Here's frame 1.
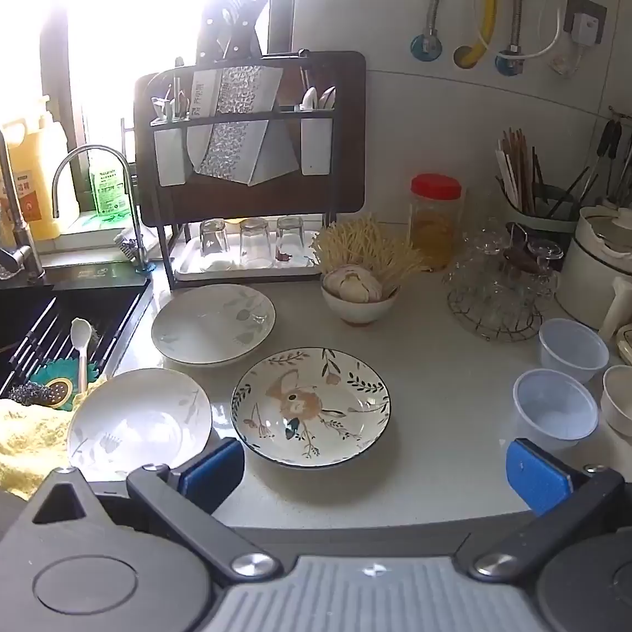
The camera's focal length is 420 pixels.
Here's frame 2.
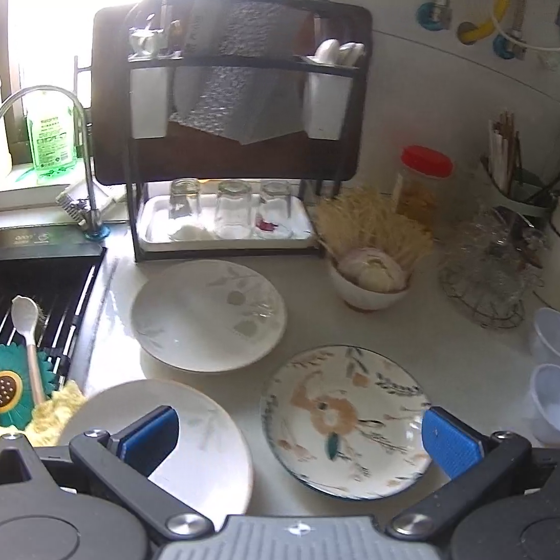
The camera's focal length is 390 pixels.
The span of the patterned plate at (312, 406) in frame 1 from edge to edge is 7.2 inches.
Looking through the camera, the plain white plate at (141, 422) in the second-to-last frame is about 17.2 inches away.
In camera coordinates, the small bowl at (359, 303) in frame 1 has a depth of 21.9 inches.
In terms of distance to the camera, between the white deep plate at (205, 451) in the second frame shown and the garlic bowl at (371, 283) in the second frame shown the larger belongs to the garlic bowl.
